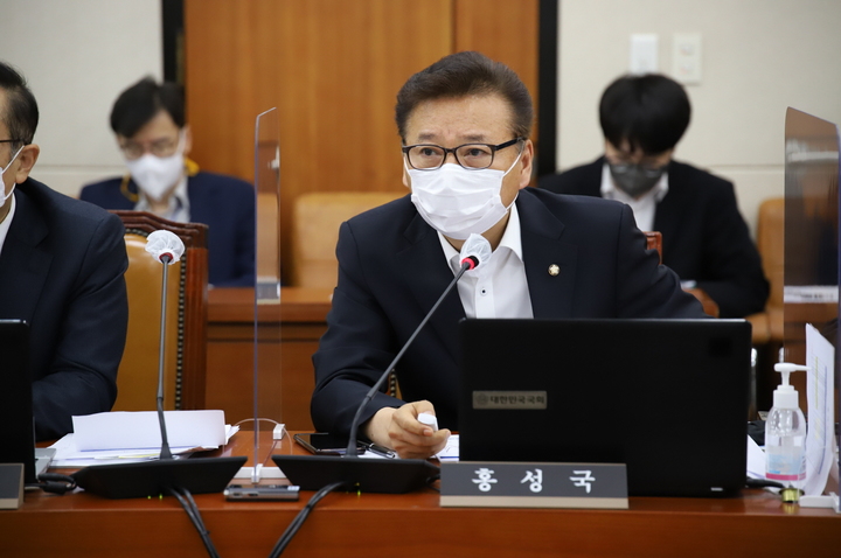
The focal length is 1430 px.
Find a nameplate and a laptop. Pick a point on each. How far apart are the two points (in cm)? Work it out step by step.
Nameplate: pixel (534, 485), depth ≈ 158.4 cm
Laptop: pixel (611, 398), depth ≈ 158.6 cm
Gap in the image plane ≈ 12.8 cm
Depth gap = 158.6 - 158.4 = 0.2 cm
Distance = √(gap in the image plane² + depth gap²) = √(12.8² + 0.2²) = 12.8 cm
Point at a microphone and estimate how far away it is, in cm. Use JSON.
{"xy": [166, 464], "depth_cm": 161.9}
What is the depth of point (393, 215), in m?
2.247
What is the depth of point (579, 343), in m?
1.582
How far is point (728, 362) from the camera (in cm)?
158.4
